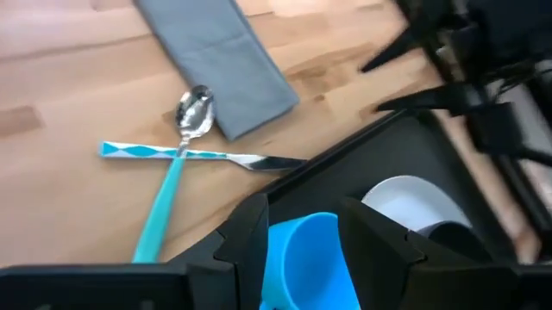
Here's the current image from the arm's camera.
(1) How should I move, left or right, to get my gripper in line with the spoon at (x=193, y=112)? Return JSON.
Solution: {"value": "left"}
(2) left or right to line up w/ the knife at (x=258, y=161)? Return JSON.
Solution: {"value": "left"}
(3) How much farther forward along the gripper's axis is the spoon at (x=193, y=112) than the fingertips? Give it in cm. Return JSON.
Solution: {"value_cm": 20}
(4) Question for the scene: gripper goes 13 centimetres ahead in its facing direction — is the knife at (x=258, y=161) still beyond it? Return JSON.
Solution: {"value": true}
